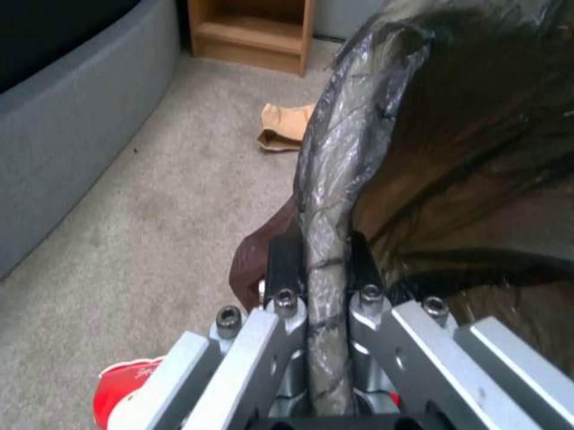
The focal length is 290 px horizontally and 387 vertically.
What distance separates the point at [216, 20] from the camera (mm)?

1070 millimeters

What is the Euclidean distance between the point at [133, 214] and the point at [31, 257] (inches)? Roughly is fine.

6 inches

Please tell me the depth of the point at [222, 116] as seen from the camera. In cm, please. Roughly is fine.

82 centimeters

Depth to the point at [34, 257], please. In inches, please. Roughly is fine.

19 inches

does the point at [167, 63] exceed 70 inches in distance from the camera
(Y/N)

N

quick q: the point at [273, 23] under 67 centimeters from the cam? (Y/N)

N

